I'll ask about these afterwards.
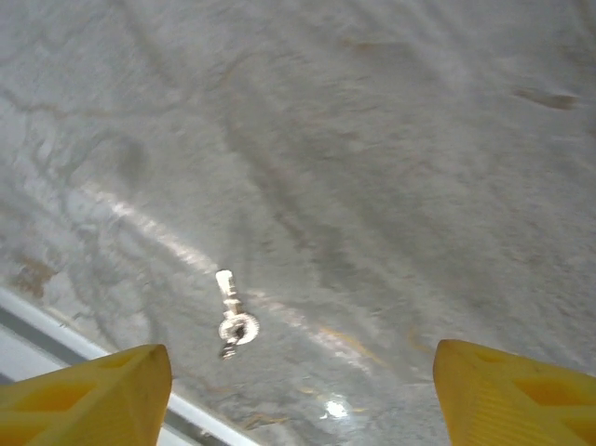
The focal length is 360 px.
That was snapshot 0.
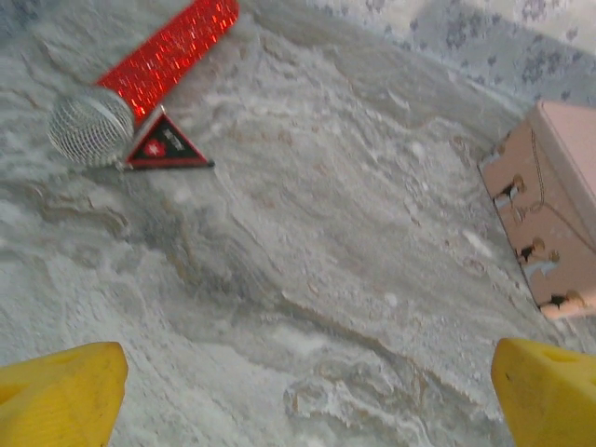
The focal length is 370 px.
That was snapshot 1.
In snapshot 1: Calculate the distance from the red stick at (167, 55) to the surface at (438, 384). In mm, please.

324 millimeters

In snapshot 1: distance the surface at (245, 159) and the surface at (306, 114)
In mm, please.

88 millimeters

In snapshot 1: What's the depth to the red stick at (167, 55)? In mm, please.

292 millimeters

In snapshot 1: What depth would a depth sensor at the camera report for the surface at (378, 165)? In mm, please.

348 millimeters

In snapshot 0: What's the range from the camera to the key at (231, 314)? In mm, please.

162 millimeters

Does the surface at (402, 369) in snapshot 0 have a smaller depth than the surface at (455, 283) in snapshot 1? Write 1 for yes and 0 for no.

1

